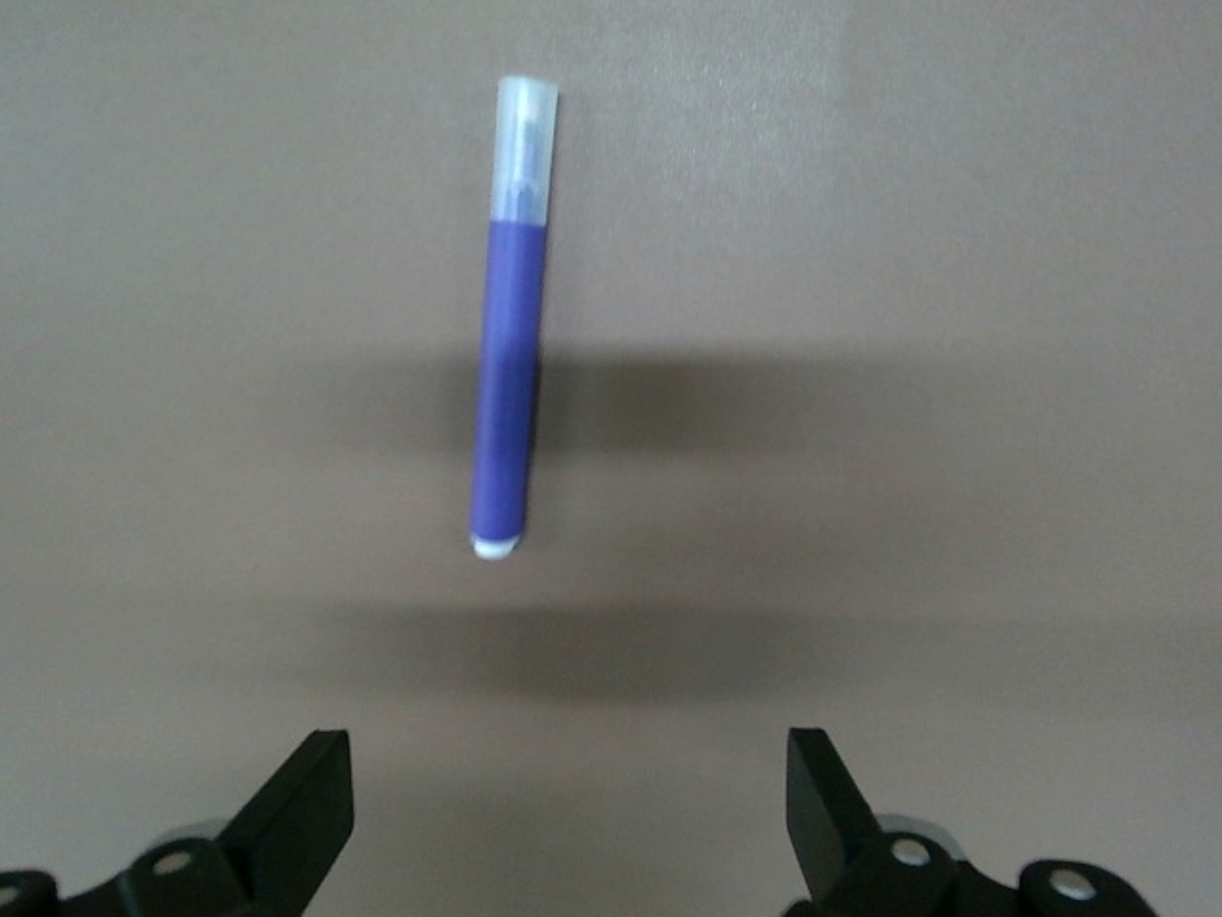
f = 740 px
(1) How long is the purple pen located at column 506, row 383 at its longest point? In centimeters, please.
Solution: 13 centimeters
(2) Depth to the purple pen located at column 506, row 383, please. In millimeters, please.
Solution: 208 millimeters
